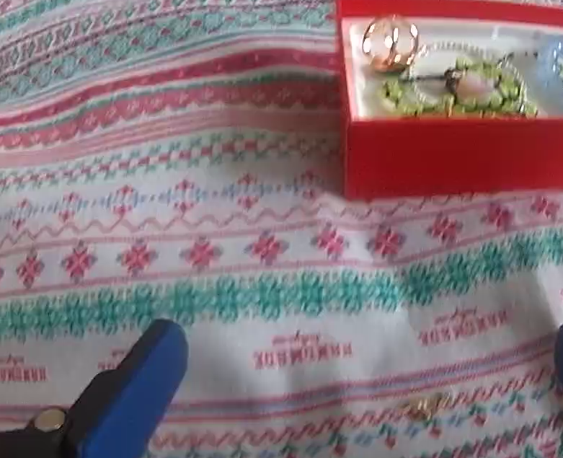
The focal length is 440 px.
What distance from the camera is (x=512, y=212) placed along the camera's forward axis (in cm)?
19.6

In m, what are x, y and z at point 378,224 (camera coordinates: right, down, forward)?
(0.045, -0.002, 0.206)

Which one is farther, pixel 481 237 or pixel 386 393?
pixel 481 237

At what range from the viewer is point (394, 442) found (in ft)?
0.49

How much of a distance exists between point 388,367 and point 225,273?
7.7 centimetres

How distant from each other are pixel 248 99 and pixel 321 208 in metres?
0.08

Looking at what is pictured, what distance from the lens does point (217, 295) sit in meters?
0.18

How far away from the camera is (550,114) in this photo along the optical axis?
0.18m

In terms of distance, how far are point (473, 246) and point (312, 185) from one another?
3.17 inches

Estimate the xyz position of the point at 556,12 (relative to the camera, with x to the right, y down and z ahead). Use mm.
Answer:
(154, -126, 197)

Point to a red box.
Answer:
[502,161]

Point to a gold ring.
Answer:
(391,42)

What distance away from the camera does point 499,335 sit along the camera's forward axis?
0.561 feet

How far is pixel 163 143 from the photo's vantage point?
22.5 cm

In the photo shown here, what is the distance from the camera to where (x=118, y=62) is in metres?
0.27

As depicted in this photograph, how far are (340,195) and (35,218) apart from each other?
15.4 cm

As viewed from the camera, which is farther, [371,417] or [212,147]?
[212,147]

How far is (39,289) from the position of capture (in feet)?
0.59

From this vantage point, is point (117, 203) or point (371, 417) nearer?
point (371, 417)

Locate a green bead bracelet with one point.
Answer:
(459, 93)
